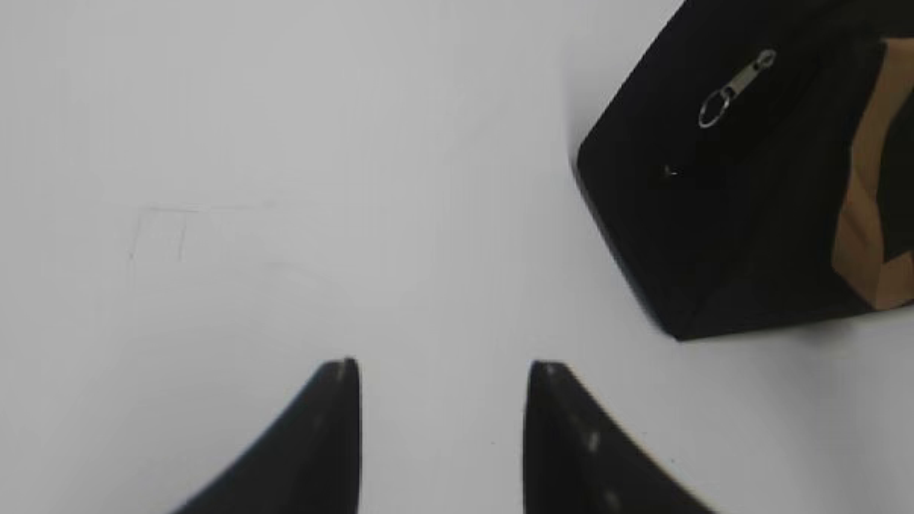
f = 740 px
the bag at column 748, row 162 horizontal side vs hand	right
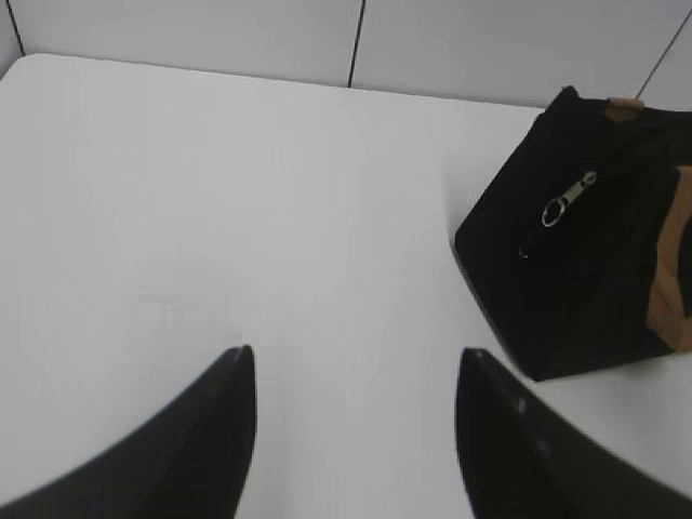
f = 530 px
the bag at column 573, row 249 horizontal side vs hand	right
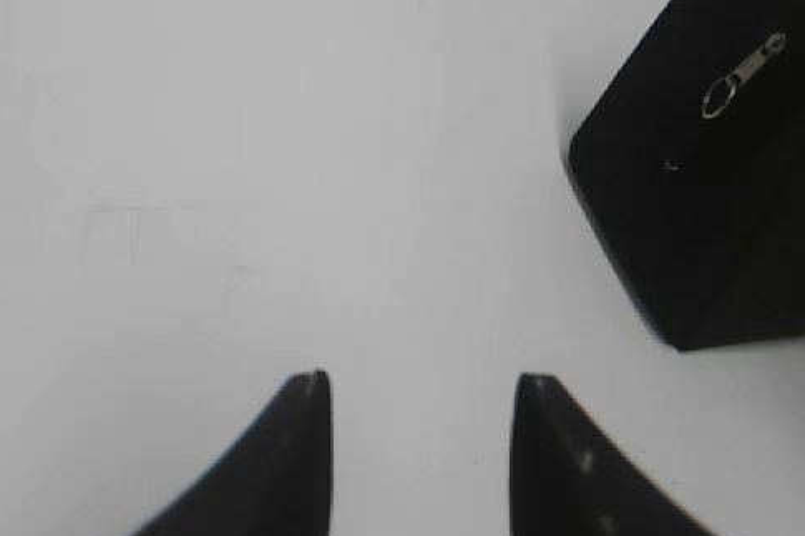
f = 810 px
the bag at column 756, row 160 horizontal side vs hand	right
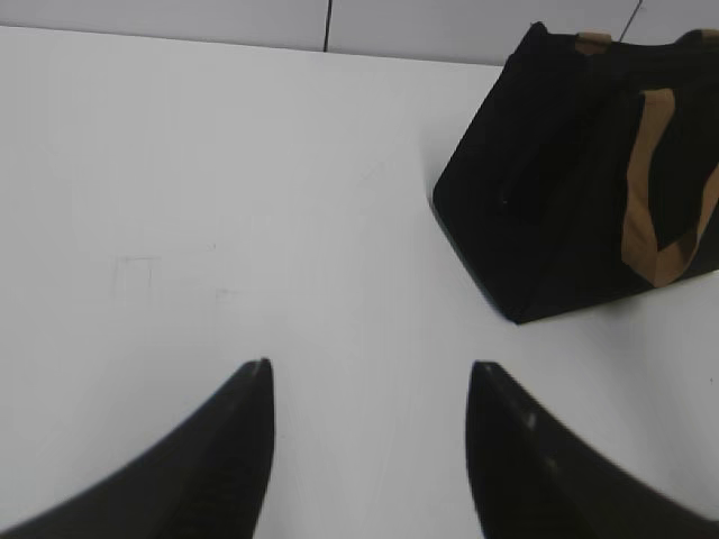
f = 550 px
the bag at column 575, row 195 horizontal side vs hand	right
